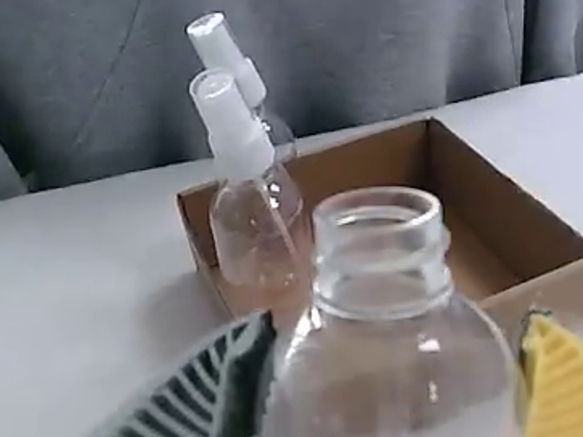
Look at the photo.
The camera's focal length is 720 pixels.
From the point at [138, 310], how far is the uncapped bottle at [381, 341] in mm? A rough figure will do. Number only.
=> 356
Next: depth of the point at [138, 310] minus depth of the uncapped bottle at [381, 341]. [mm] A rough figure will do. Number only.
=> 339
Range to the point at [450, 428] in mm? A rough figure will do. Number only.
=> 112
